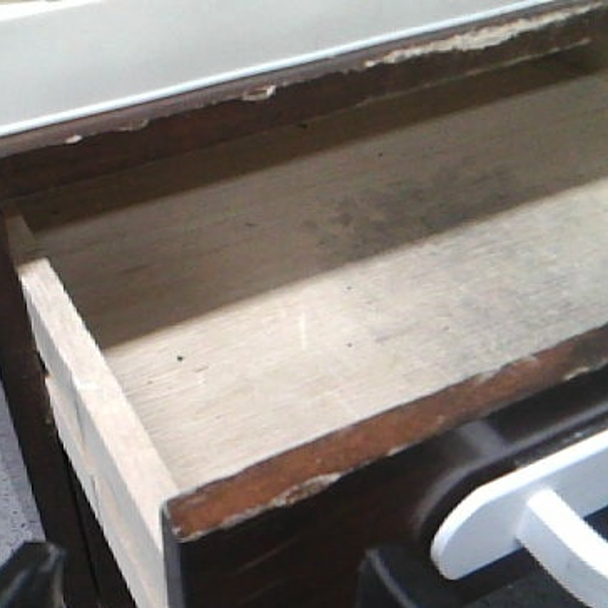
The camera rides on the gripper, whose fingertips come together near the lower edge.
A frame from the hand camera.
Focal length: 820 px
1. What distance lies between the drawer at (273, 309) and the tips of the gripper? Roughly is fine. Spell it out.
nineteen centimetres
